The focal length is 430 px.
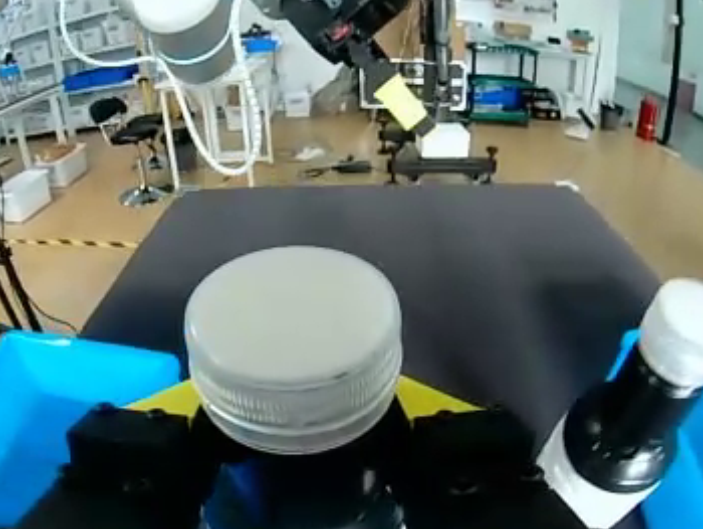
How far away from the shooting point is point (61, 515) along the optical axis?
0.170ft

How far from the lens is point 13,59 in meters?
2.16

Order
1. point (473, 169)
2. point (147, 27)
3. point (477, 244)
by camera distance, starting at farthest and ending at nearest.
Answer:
point (473, 169), point (477, 244), point (147, 27)

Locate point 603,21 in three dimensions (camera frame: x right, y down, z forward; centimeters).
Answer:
(298.5, -267.9, 366.0)

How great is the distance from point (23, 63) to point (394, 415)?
5.38m

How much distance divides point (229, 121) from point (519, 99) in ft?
9.13

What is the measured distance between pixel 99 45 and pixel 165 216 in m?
4.14

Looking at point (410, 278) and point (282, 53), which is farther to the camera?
point (282, 53)

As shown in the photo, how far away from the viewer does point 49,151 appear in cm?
264.7

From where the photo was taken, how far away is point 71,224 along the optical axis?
2.13 metres

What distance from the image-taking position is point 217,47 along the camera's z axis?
1.441ft

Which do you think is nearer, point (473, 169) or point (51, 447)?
point (51, 447)

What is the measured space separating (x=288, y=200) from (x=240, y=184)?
6.783 feet

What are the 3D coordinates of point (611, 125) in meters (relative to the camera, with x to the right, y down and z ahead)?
(2.754, -1.363, 3.669)

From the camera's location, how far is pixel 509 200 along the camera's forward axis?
24.92 inches

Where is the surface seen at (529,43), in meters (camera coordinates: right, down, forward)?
(1.908, -2.244, 3.725)

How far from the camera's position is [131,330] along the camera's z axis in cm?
38.8

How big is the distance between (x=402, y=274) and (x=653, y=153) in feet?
13.00

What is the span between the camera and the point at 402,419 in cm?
9.4

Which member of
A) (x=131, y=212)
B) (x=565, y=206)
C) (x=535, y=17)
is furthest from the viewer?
(x=535, y=17)

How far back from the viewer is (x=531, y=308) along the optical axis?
1.388 ft

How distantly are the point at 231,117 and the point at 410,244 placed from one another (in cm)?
320.6

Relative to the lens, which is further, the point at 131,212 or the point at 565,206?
the point at 131,212
